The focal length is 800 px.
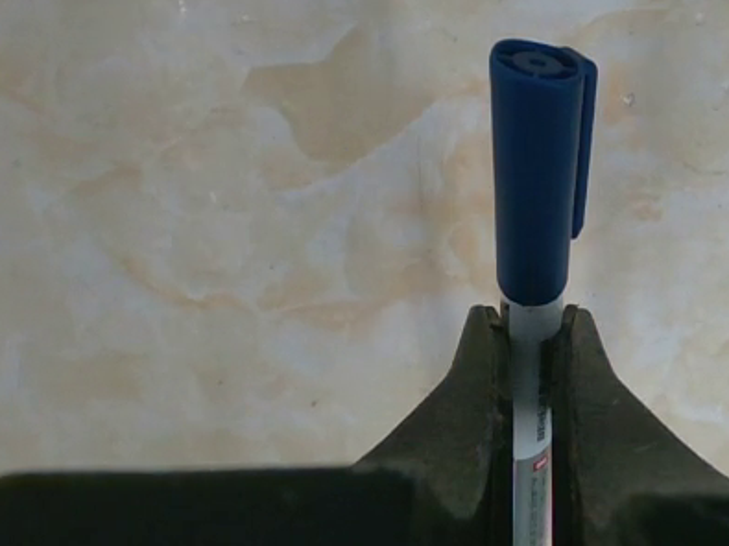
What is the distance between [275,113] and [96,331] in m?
0.08

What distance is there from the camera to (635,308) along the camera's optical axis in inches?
7.85

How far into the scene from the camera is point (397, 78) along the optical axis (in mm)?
186

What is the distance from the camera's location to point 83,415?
236 millimetres

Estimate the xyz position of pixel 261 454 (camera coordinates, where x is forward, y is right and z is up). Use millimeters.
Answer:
(234, -27, -50)

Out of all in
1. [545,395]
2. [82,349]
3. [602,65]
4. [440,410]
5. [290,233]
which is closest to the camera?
[440,410]

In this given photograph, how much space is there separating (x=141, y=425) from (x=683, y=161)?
16.0cm

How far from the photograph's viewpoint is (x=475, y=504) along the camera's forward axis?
0.262ft

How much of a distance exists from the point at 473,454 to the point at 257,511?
59 millimetres

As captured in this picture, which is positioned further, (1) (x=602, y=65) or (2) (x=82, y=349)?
(2) (x=82, y=349)

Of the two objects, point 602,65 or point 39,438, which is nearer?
point 602,65

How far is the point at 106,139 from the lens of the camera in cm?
20.3

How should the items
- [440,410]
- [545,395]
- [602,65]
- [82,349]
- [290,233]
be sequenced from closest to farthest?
[440,410], [545,395], [602,65], [290,233], [82,349]

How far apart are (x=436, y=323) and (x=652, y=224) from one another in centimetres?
6.1

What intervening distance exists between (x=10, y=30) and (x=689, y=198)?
0.16 metres

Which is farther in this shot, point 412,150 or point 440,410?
point 412,150

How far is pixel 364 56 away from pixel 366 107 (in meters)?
0.01

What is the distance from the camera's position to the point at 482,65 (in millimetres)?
182

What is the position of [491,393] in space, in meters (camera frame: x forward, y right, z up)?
(0.116, 0.019, -0.018)

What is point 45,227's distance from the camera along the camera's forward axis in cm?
21.5

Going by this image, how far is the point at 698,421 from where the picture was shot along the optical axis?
21.0 centimetres

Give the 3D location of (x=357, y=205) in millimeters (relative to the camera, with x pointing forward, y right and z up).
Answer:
(200, -1, 17)

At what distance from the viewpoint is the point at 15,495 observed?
3.9 cm
